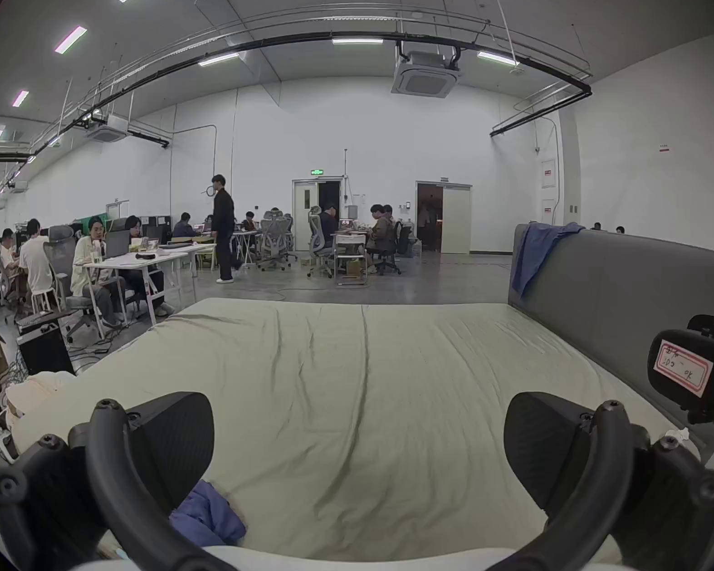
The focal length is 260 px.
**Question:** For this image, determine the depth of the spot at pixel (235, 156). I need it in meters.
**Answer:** Depth: 6.646 m.

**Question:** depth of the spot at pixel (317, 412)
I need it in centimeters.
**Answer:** It's 64.8 cm away.

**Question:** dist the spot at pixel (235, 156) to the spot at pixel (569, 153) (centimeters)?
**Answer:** Around 1003.5 cm.

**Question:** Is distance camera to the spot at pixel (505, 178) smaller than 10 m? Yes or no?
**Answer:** yes

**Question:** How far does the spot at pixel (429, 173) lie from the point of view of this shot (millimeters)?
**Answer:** Roughly 6749 mm from the viewpoint.

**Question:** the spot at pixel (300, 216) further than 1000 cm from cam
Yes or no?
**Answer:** no

